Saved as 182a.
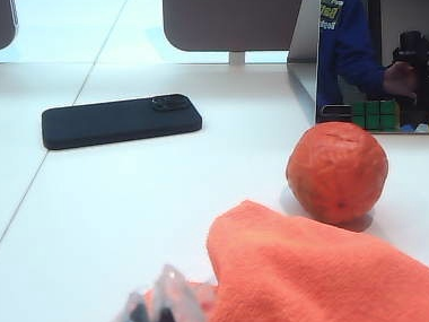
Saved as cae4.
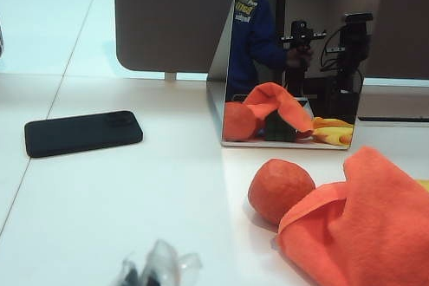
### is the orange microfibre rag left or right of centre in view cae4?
right

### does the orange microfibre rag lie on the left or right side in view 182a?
right

